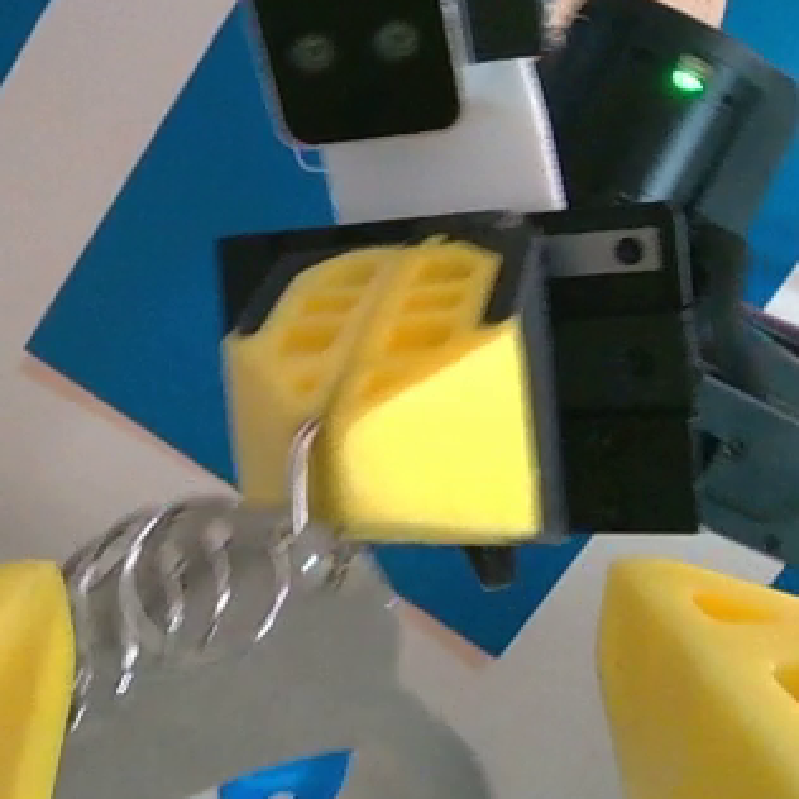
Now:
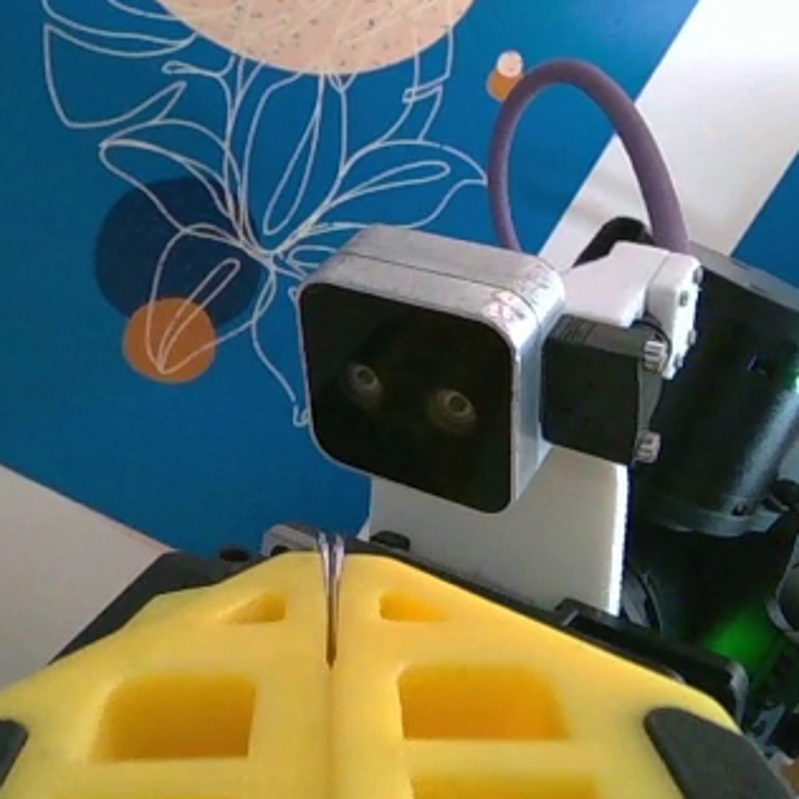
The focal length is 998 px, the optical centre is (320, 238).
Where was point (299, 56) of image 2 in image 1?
hidden
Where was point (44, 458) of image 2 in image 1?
hidden
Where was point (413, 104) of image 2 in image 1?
hidden
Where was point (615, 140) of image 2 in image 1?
out of view
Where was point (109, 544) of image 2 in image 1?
hidden
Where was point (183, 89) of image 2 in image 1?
hidden
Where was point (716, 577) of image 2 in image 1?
moved
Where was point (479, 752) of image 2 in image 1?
on the gripper
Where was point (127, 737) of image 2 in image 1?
on the gripper
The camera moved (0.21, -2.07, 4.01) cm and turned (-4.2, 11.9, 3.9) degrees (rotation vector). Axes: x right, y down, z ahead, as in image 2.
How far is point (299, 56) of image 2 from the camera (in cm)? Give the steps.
Match in image 1: hidden, so can't triangulate
Depth ~ 63.6 cm
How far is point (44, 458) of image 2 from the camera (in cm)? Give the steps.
Match in image 1: hidden, so can't triangulate
Depth ~ 67.4 cm
